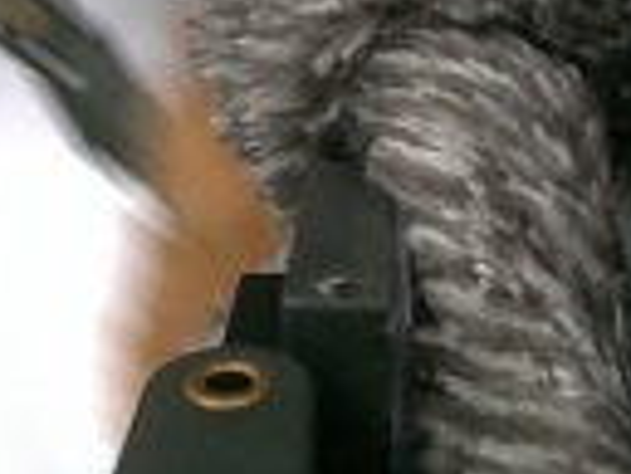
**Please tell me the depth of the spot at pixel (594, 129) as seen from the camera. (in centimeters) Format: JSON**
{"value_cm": 8.9}

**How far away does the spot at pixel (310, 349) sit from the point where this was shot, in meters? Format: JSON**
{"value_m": 0.073}

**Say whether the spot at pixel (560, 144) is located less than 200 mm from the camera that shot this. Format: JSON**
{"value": true}

